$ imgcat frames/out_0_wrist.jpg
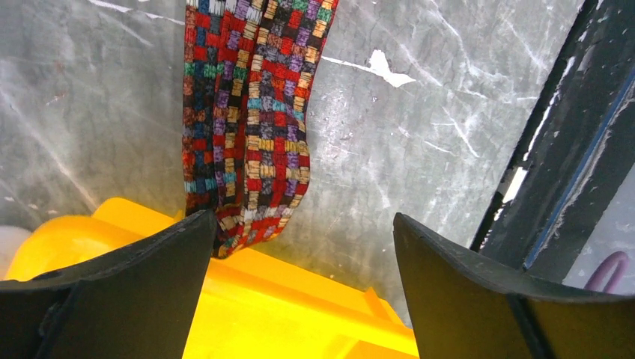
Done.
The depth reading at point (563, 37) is 0.215 m.
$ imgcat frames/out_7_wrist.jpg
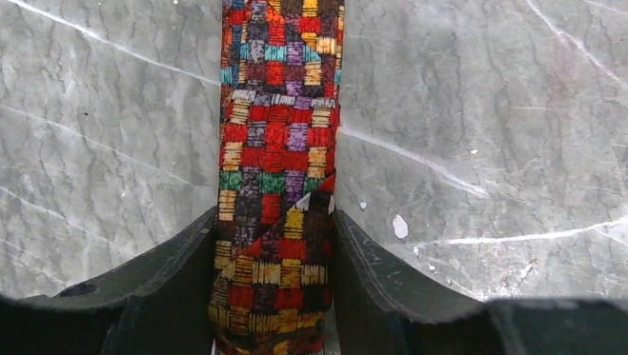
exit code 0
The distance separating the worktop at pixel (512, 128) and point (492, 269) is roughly 0.051 m.
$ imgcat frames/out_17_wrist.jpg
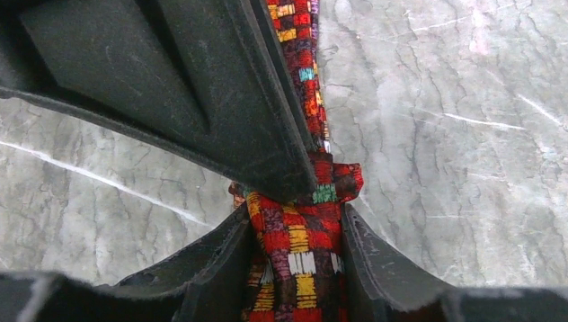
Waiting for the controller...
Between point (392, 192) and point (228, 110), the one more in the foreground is point (228, 110).
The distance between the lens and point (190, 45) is 0.103 m.
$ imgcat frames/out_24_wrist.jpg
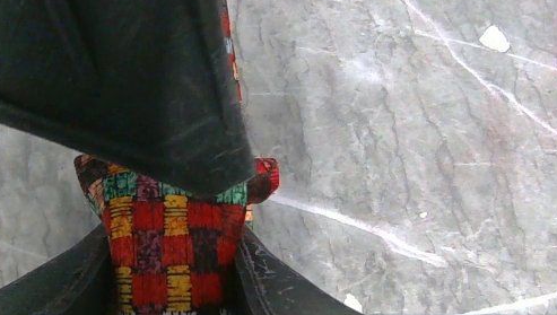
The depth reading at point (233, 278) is 0.102 m.
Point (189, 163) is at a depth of 0.090 m.
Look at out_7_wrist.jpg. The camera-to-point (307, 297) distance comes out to 0.122 m.
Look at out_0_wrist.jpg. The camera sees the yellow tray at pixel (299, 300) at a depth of 0.172 m.
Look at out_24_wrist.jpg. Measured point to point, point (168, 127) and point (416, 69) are 0.116 m apart.
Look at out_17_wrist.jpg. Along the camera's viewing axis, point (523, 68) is 0.155 m out.
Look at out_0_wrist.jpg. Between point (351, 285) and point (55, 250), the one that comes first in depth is point (55, 250).
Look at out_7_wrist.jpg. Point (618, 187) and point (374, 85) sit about 0.092 m from each other.
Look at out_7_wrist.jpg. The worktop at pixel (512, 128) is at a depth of 0.150 m.
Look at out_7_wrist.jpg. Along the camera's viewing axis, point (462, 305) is 0.071 m out.
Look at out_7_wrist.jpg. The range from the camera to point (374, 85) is 0.154 m.
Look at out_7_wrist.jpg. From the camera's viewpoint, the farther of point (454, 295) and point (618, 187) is point (618, 187).
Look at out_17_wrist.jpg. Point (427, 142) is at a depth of 0.154 m.
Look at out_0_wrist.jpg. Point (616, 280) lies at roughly 0.328 m from the camera.
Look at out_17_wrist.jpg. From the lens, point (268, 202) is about 0.124 m away.
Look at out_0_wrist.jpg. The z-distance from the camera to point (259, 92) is 0.166 m.
